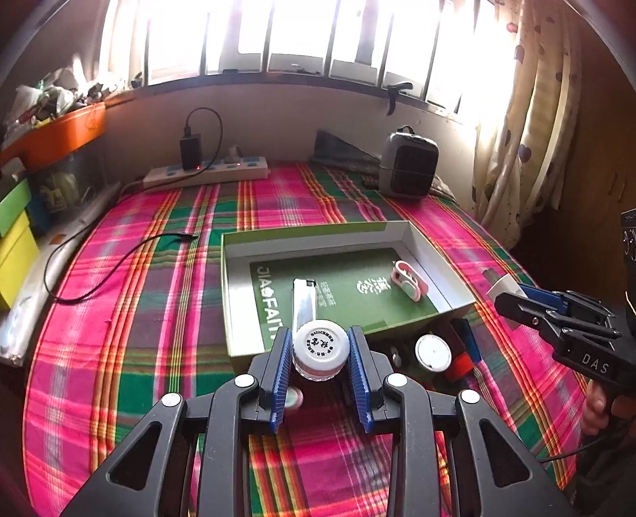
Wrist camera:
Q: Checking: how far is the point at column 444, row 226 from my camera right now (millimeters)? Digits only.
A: 408
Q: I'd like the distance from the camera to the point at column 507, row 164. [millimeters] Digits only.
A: 454
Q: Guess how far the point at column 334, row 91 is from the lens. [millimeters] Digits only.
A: 453
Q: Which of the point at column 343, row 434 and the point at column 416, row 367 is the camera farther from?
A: point at column 416, row 367
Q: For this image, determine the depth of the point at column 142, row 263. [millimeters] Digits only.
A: 245
